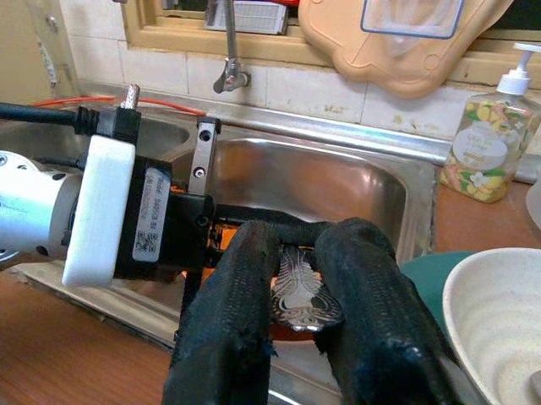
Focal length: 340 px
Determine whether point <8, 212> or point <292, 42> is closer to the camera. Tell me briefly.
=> point <8, 212>
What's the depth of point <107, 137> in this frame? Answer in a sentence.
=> Its depth is about 5 inches.
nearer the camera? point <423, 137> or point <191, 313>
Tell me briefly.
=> Should be point <191, 313>.
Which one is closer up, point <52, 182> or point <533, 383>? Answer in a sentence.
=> Pretty sure it's point <52, 182>.
